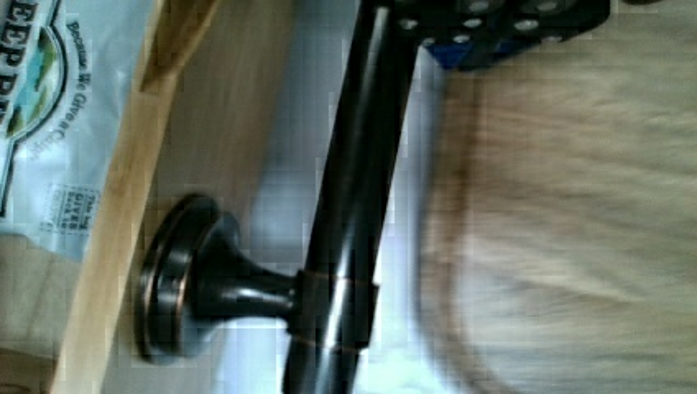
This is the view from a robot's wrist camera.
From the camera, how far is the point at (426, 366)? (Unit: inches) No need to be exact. roughly 8 in
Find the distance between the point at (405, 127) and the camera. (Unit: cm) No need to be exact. roughly 23 cm
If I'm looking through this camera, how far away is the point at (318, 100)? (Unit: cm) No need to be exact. roughly 23 cm
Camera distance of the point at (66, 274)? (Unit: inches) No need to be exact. roughly 9 in
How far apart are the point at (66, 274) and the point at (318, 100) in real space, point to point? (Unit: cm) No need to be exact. roughly 13 cm
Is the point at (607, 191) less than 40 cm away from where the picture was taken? yes
